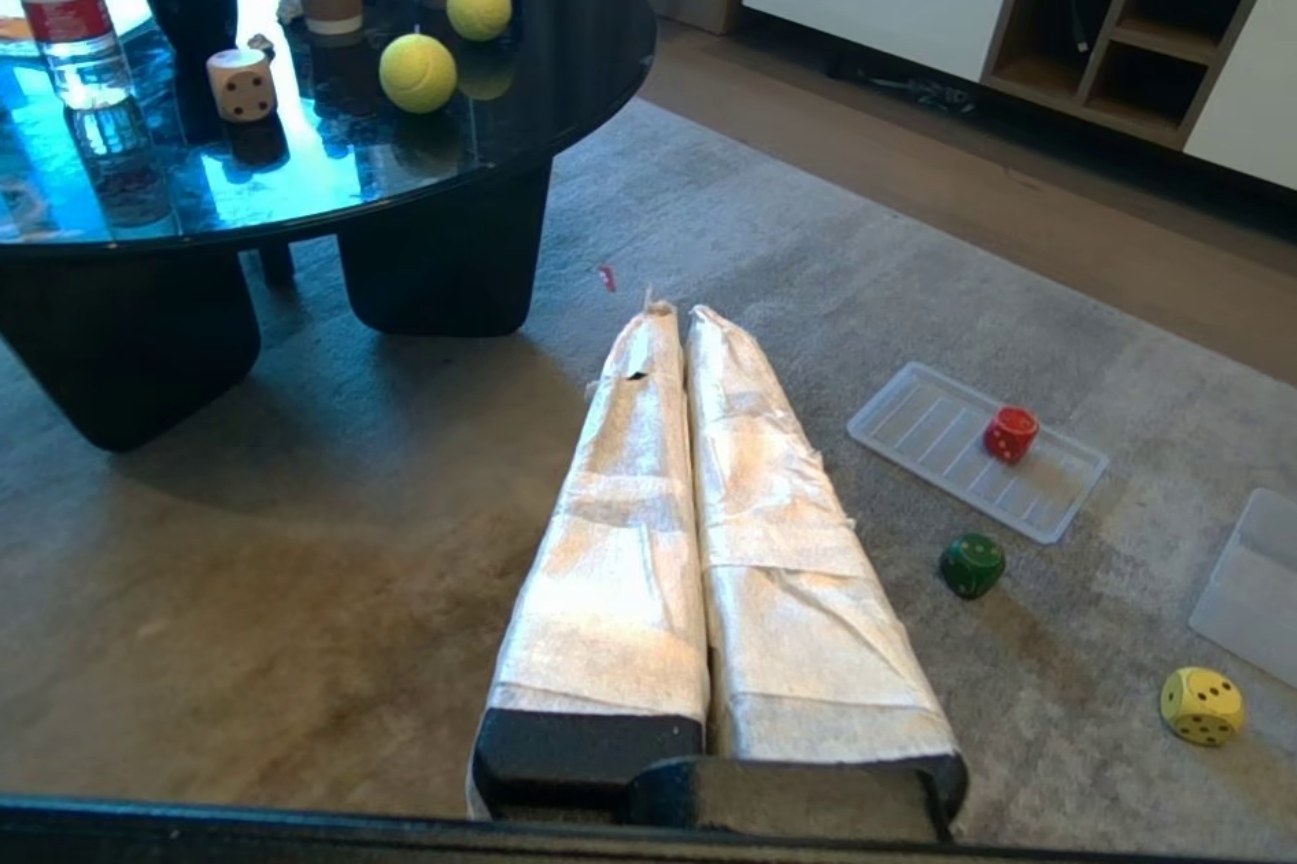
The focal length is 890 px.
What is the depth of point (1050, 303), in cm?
133.3
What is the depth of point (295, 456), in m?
1.06
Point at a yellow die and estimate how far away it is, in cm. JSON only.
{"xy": [1201, 697], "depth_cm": 79.6}
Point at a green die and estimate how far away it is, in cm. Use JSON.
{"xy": [970, 564], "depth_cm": 90.2}
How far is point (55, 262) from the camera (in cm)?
62.5
